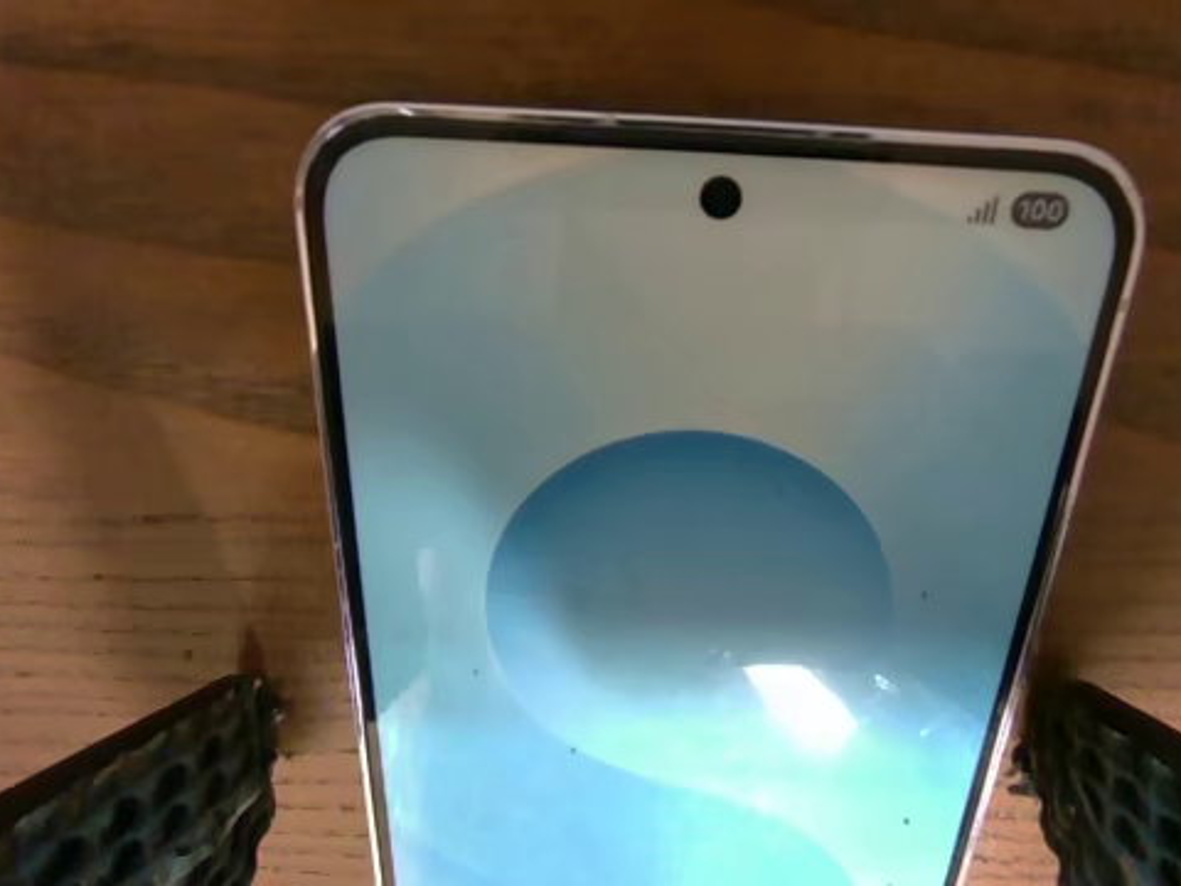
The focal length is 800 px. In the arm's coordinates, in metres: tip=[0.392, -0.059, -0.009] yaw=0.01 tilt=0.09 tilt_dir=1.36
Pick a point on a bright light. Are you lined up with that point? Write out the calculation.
Bright light: pixel (805, 710)
Where the gripper would land: (643, 726)
Error right in the picture ~ 0.018 m
Error up in the picture ~ 0.009 m
Picture right, in the arm's axes = (cos(yaw), sin(yaw)) = (cos(0.01), sin(0.01)) = (1.000, 0.010)
Picture up, in the arm's axes = (-sin(yaw), cos(yaw)) = (-0.010, 1.000)
Move = error right * picture right + error up * picture up = 0.018 * (1.000, 0.010) + 0.009 * (-0.010, 1.000) = (0.018, 0.009) m
Goal = tip + move = (0.392, -0.059) + (0.018, 0.009) = (0.410, -0.050) m
Length of the move = sqrt(0.018**2 + 0.009**2) = 0.02012 m
Lined up (within 0.02 m)? 0.02012 >= 0.02, so no
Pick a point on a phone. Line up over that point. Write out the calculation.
Phone: pixel (712, 345)
Where the gripper would land: (643, 726)
Error right in the picture ~ 0.006 m
Error up in the picture ~ 0.049 m
Picture right, in the arm's axes = (cos(yaw), sin(yaw)) = (cos(0.01), sin(0.01)) = (1.000, 0.010)
Picture up, in the arm's axes = (-sin(yaw), cos(yaw)) = (-0.010, 1.000)
Move = error right * picture right + error up * picture up = 0.006 * (1.000, 0.010) + 0.049 * (-0.010, 1.000) = (0.006, 0.049) m
Goal = tip + move = (0.392, -0.059) + (0.006, 0.049) = (0.398, -0.010) m
Length of the move = sqrt(0.006**2 + 0.049**2) = 0.049 m
Lined up before moving (within 0.02 m)? 0.049 >= 0.02, so no
